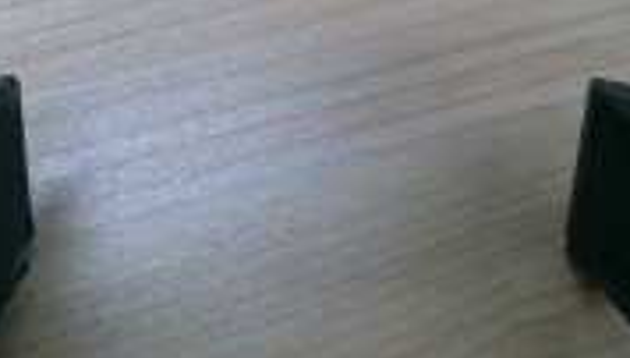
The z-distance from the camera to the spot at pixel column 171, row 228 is 0.104 m.
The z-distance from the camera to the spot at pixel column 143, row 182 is 0.106 m.
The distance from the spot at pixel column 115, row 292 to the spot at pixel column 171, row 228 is 0.011 m.
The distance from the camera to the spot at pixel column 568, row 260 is 0.109 m.
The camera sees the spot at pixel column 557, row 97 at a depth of 0.119 m.
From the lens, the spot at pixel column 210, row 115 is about 0.111 m away.
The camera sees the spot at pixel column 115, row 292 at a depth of 0.100 m.
